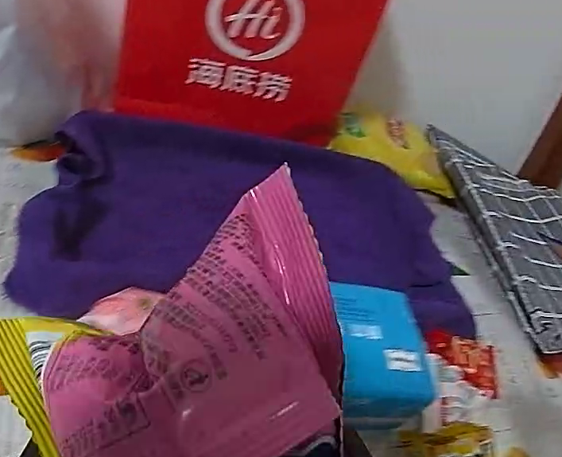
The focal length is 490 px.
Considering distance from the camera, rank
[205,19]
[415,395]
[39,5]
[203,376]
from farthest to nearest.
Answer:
[205,19], [39,5], [415,395], [203,376]

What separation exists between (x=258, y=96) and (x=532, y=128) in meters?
0.530

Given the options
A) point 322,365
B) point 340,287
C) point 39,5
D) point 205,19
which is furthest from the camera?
point 205,19

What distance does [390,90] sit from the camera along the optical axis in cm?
64.1

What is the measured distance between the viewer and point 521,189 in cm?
68.8

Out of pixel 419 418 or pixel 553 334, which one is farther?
pixel 553 334

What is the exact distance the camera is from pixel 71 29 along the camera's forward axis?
411mm

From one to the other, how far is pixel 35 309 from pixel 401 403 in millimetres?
239

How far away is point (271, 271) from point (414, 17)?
22.82 inches

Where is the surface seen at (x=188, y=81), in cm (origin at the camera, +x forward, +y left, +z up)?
(44.2, 8.2, 14.0)

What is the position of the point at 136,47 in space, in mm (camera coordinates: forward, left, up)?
(409, 123, 168)

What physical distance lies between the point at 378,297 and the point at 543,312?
0.245 m

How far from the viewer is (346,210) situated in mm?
489

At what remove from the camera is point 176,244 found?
0.378 m

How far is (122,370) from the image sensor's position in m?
0.084

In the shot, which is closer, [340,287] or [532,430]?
[340,287]

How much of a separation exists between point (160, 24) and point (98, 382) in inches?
15.25

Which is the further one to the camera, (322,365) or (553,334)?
(553,334)

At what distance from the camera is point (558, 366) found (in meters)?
0.442

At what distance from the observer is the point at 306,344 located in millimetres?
92

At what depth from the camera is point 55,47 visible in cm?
38.0

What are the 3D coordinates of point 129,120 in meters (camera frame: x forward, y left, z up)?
(0.439, 0.138, 0.105)

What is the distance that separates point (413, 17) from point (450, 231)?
275 mm
